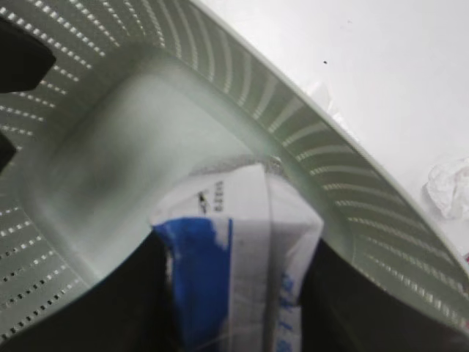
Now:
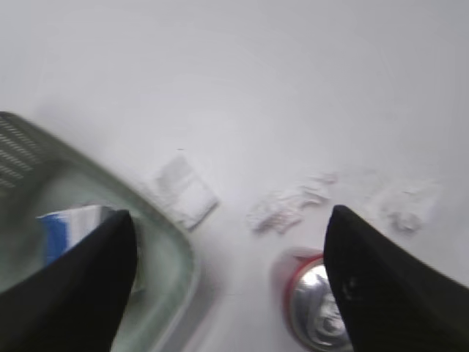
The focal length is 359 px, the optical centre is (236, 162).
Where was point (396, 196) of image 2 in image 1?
out of view
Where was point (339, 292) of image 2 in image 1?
on the gripper
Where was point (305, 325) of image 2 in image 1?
out of view
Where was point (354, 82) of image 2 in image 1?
out of view
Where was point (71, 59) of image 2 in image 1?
out of view
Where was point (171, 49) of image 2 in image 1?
out of view
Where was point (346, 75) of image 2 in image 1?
out of view
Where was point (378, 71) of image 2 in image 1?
out of view
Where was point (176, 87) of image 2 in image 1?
out of view
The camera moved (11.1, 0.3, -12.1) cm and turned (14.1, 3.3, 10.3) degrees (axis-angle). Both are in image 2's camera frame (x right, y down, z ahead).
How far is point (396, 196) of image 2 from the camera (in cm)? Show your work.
In image 1: out of view, so can't triangulate
Depth by eye ≈ 31.4 cm
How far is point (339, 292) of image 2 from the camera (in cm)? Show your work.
In image 1: it moves with the camera, so can't triangulate
Depth by eye ≈ 10.9 cm
